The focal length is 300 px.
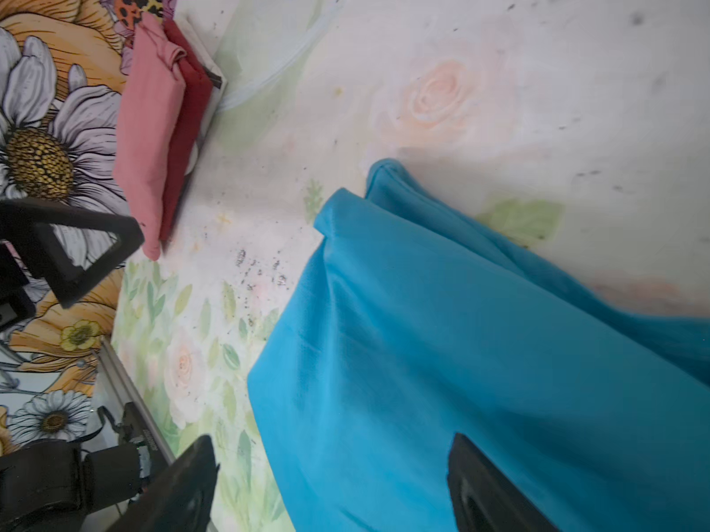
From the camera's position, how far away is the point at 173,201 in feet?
1.245

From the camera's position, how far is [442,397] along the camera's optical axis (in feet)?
0.392

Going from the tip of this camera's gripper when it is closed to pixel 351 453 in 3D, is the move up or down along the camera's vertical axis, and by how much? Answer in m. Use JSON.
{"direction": "down", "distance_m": 0.024}

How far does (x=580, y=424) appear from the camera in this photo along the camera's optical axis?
0.104 metres

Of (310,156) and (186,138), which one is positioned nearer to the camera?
(310,156)

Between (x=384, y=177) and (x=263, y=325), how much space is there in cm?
16.7

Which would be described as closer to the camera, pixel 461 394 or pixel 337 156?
pixel 461 394

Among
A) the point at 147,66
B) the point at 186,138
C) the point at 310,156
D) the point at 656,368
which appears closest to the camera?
the point at 656,368

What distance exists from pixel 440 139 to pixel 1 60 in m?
0.626

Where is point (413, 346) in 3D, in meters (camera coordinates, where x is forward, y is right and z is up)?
(0.124, 0.023, -0.031)

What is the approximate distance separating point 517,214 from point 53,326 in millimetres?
730

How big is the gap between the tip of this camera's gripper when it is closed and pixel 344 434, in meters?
0.044

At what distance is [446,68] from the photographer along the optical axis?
0.193 metres

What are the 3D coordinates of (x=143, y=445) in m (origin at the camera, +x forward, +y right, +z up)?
(0.364, -0.282, -0.224)

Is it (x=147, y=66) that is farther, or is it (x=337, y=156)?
(x=147, y=66)

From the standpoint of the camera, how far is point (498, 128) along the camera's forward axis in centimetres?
17.0

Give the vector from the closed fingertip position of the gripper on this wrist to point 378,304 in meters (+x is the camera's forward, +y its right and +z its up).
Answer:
(0.037, 0.018, 0.039)

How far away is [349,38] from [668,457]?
288 mm

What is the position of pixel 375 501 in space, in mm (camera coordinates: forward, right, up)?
(125, 9, -95)

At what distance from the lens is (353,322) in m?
0.137

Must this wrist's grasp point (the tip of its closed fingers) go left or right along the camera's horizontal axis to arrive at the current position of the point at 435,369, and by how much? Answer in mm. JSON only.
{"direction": "right", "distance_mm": 41}

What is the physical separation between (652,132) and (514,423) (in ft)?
0.408

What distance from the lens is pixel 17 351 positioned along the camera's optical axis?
0.465 m

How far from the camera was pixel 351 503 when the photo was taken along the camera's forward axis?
0.129 metres

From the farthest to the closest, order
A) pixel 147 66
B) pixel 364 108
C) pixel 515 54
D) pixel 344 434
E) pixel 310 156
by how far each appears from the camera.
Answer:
pixel 147 66, pixel 310 156, pixel 364 108, pixel 515 54, pixel 344 434

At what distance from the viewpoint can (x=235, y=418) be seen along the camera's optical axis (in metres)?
0.273

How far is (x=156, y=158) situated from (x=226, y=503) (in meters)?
0.352
